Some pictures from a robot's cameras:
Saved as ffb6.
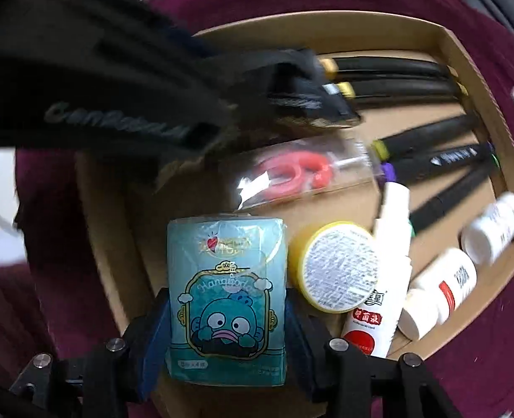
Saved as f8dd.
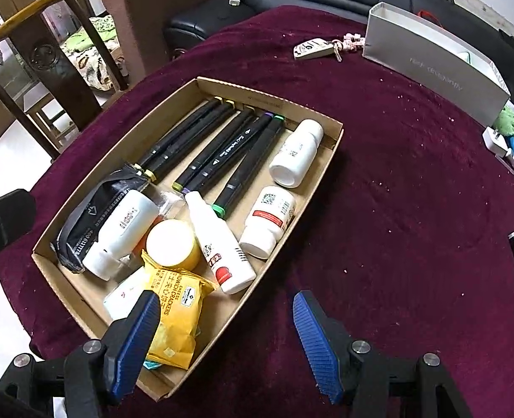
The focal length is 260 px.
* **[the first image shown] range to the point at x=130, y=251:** 118 mm
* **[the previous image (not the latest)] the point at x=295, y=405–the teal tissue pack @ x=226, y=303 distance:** 75 mm
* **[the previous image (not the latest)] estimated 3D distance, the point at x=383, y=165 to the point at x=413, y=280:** 68 mm
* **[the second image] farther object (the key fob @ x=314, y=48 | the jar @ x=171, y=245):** the key fob
